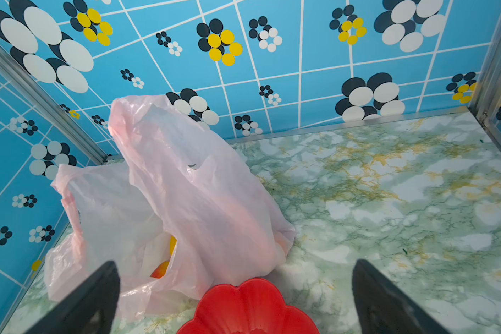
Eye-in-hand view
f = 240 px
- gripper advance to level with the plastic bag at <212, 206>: 177 millimetres.
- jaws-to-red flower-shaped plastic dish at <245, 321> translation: 26 millimetres right; 363 millimetres down; 176 millimetres forward.
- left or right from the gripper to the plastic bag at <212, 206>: Left.
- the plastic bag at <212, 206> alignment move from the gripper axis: 23 millimetres left; 122 millimetres down.
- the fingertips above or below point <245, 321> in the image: Above.
